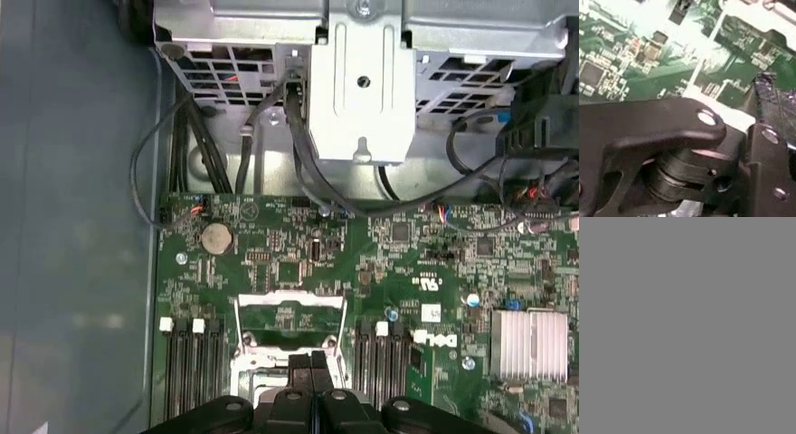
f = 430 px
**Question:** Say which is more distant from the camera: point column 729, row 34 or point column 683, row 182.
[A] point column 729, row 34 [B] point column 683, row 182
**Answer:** A

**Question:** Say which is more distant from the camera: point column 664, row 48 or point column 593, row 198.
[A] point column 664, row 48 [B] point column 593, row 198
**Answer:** A

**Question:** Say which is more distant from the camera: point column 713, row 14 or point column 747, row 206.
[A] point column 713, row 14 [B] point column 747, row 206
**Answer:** A

